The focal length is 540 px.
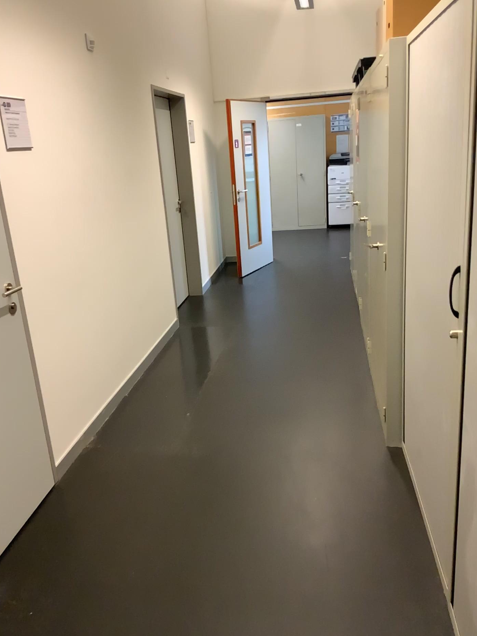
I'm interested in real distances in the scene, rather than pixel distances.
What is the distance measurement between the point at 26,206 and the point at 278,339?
2466 millimetres

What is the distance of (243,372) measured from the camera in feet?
12.6

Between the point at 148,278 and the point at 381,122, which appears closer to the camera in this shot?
the point at 381,122

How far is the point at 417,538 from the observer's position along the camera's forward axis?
2.14 m

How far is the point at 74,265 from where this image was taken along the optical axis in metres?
2.92

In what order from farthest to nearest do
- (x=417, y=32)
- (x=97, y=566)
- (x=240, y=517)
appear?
(x=240, y=517), (x=97, y=566), (x=417, y=32)

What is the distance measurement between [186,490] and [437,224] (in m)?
1.64

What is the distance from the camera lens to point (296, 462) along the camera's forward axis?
8.87 feet

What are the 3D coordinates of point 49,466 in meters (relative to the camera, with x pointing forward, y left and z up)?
(2.61, 0.90, -0.71)

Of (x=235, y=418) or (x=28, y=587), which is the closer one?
(x=28, y=587)

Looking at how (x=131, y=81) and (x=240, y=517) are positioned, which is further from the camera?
(x=131, y=81)

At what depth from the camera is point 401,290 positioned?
2.52m

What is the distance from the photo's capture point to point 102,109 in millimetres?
3346

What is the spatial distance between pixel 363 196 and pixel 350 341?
4.26ft

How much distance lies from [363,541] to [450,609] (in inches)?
20.2

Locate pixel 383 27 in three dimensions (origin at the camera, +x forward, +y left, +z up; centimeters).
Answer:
(251, -68, 135)

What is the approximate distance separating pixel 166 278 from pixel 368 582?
3.27m

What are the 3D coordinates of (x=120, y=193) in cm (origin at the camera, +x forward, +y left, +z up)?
(360, 78, 83)

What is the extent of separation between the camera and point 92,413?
3.16m

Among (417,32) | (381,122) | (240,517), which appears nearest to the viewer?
(417,32)

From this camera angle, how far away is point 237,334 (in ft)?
15.1

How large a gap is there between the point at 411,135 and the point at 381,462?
151cm

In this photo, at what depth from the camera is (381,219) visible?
2851mm
